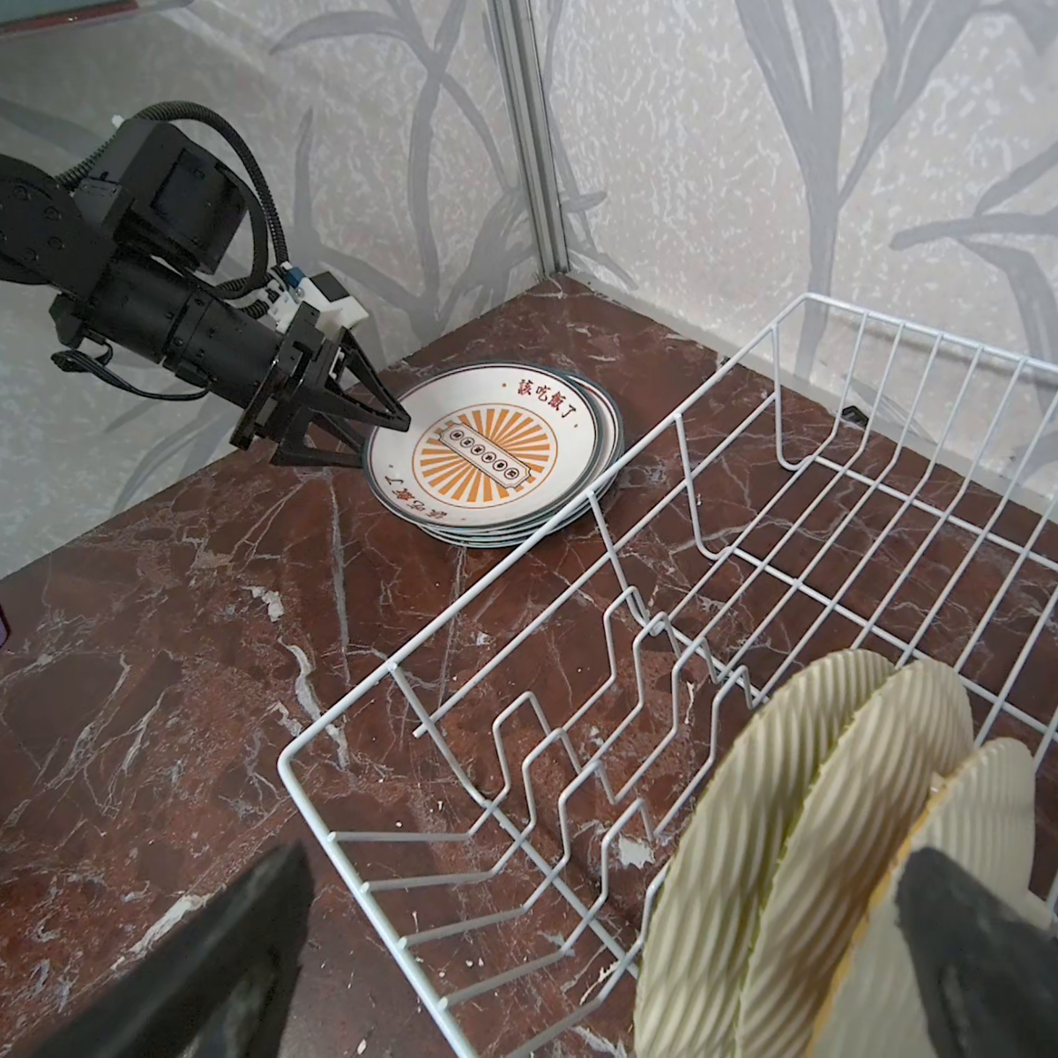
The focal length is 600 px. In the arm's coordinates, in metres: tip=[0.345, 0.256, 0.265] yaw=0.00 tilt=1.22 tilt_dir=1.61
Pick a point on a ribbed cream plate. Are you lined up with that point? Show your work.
Ribbed cream plate: pixel (703, 927)
Spot straight below the gripper: (649, 998)
Error right in the picture ≈ 0.018 m
Error up in the picture ≈ 0.015 m
Picture right, in the arm's axes = (cos(yaw), sin(yaw)) = (cos(0.00), sin(0.00)) = (1.000, 0.000)
Picture up, in the arm's axes = (-sin(yaw), cos(yaw)) = (0.000, 1.000)
Move = error right × picture right + error up × picture up = 0.018 × (1.000, 0.000) + 0.015 × (0.000, 1.000) = (0.018, 0.015) m
New position = tip + move = (0.345, 0.256) + (0.018, 0.015) = (0.363, 0.271) m
Length of the move = √(0.018² + 0.015²) = 0.023 m
Lined up (within 0.02 m)? 0.023 ≥ 0.02, so no
